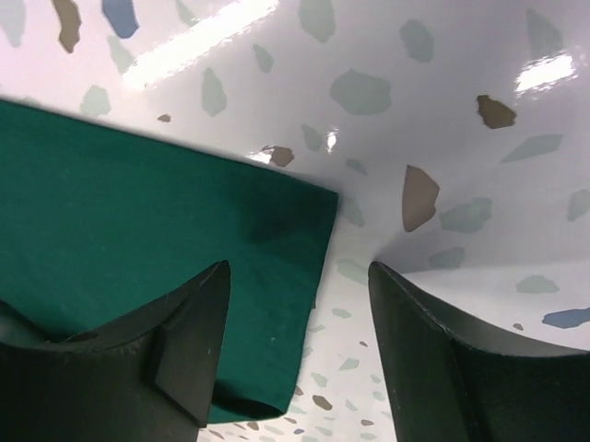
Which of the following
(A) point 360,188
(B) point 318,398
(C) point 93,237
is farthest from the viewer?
(B) point 318,398

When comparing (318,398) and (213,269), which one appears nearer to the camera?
(213,269)

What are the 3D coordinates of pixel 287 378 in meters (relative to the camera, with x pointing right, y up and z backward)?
(-0.010, -0.100, -0.239)

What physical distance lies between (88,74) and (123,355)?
0.11m

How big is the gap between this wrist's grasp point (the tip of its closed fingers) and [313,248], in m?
0.01

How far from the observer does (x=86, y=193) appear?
0.17 meters

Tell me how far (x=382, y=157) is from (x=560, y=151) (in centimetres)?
5.1

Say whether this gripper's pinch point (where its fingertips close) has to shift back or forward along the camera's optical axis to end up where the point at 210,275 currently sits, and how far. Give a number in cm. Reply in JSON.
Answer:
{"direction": "back", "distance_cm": 2.6}

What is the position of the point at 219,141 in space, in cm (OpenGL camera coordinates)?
(-3.0, 3.1, -13.2)

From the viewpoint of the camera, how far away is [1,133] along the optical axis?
15.8 centimetres

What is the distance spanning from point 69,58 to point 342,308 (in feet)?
0.49

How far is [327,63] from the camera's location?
10.5 cm

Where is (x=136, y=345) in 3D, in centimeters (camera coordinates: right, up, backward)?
(-3.1, -2.2, -6.7)

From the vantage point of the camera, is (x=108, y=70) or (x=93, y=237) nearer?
(x=108, y=70)

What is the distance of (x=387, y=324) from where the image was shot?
11.8 cm

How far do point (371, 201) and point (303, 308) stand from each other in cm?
7.6

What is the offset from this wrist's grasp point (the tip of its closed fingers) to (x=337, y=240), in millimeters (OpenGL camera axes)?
(16, 12, 1)

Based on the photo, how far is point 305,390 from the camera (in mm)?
247

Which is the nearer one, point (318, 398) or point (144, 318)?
point (144, 318)

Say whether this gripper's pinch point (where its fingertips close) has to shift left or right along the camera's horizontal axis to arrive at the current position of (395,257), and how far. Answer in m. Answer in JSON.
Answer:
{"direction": "right", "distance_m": 0.039}

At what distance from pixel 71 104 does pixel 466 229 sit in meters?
0.16

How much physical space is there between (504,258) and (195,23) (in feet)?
0.43

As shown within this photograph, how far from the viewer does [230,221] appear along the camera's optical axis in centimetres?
15.7

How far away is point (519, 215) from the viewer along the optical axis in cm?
11.9

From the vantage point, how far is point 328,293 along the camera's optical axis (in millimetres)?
171

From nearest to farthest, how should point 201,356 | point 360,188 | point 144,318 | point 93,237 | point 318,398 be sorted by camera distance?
1. point 144,318
2. point 201,356
3. point 360,188
4. point 93,237
5. point 318,398

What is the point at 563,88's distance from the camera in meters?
0.09
